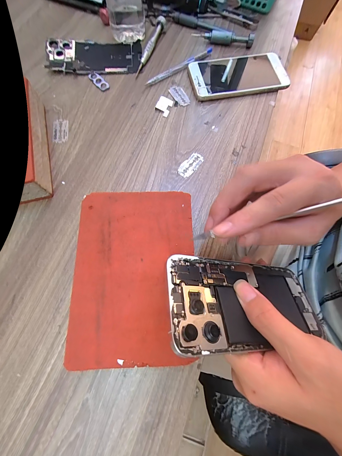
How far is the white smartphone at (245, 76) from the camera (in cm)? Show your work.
Opposite edges: (191, 84), (286, 71)
Real size across the view ≈ 15.8 cm
Size in pixels = √((286 − 191)² + (84 − 71)²) = 96 px
Focal length ≈ 190 px
Depth = focal length × real size ÷ size in pixels = 190 × 15.8 ÷ 96 = 31.3 cm
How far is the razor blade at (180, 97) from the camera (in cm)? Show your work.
Opposite edges: (172, 86), (186, 105)
Real size across the view ≈ 3.9 cm
Size in pixels = √((186 − 172)² + (105 − 86)²) = 24 px
Depth = focal length × real size ÷ size in pixels = 190 × 3.9 ÷ 24 = 30.9 cm
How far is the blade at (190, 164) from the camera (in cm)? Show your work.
Opposite edges: (179, 175), (201, 155)
Real size across the view ≈ 4.1 cm
Size in pixels = √((201 − 179)² + (175 − 155)²) = 30 px
Depth = focal length × real size ÷ size in pixels = 190 × 4.1 ÷ 30 = 26.0 cm
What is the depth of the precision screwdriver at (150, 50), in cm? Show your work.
Opposite edges: (162, 16), (136, 78)
Real size across the view ≈ 11.5 cm
Size in pixels = √((162 − 136)² + (78 − 16)²) = 67 px
Depth = focal length × real size ÷ size in pixels = 190 × 11.5 ÷ 67 = 32.6 cm
